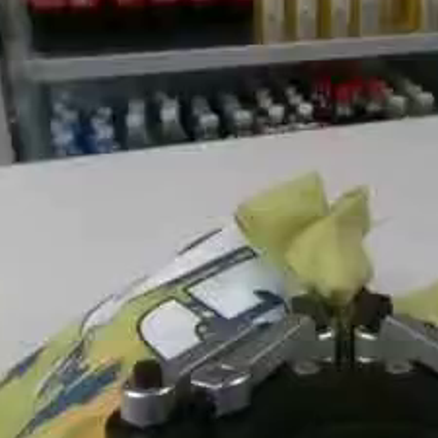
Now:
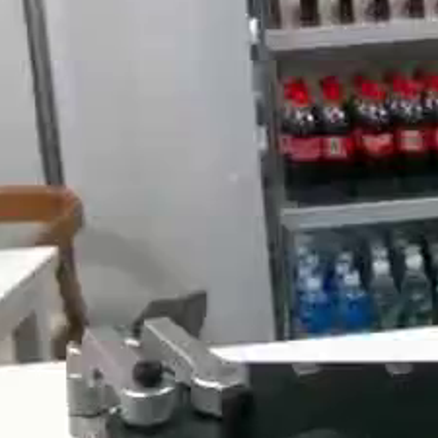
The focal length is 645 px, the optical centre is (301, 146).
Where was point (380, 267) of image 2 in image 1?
[134, 121]
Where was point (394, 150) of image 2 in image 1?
[145, 0]
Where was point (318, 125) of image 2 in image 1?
out of view
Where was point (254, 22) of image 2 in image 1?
out of view
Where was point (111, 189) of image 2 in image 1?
out of view
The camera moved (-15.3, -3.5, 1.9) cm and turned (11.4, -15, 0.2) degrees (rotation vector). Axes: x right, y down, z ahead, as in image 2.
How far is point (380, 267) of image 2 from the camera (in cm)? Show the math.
Match in image 1: (134, 121)
Lens distortion: small
With the camera's turn undone = (134, 121) rotated by (-11.4, 15, -0.2) degrees = (306, 250)
Shift in x = 306 - 380 = -74 px
Pixels from centre = 306 - 301 = 5 px
Depth = (focal length × move right - pixels from centre × move ahead) / shift = (645 × (-15.3) - 5 × 1.9) / (-74) = (-9868.5 - 9.5) / (-74) = -9878 / (-74) = 133.5 cm
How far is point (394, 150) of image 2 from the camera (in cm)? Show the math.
Match in image 1: (145, 0)
Lens distortion: small
With the camera's turn undone = (145, 0) rotated by (-11.4, 15, -0.2) degrees = (319, 134)
Shift in x = 319 - 394 = -75 px
Pixels from centre = 319 - 301 = 18 px
Depth = (focal length × move right - pixels from centre × move ahead) / shift = (645 × (-15.3) - 18 × 1.9) / (-75) = (-9868.5 - 34.2) / (-75) = -9902.7 / (-75) = 132.0 cm
